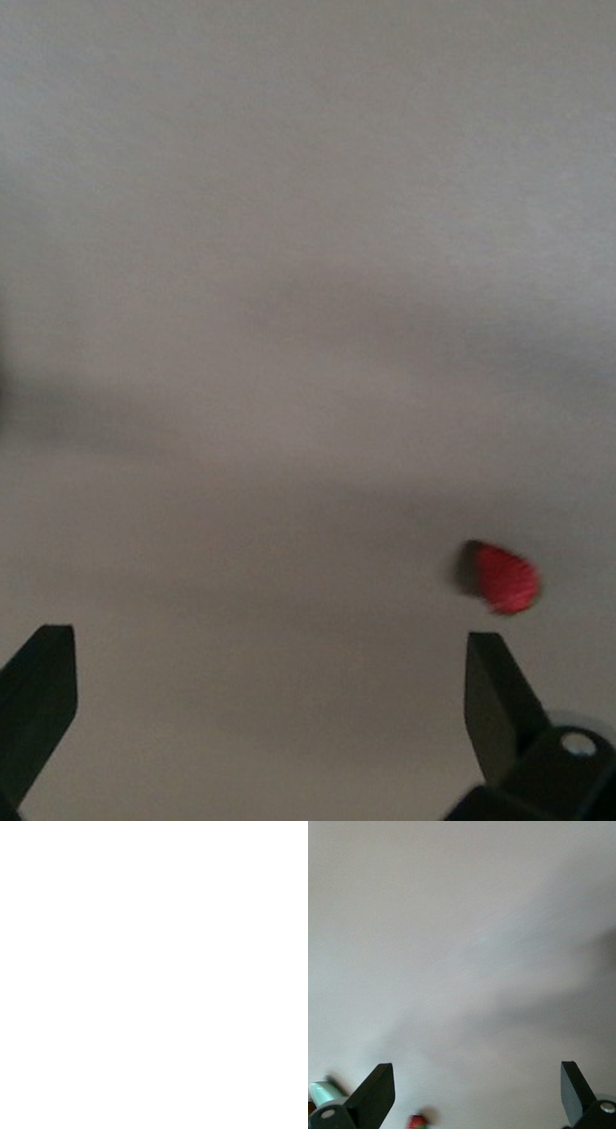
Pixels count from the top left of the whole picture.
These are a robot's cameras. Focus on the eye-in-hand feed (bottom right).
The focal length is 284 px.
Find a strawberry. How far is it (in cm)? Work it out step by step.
Location: (416, 1125)
Opposite edges: (407, 1126), (428, 1126)
Apparent span = 428 - 407 = 21 px
Real span ≈ 3.1 cm
Distance from the camera = focal length · real span / apparent span = 284 · 3.1 / 21 = 41.9 cm
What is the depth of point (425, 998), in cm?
30.0
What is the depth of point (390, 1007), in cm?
35.1
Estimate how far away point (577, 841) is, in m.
0.15
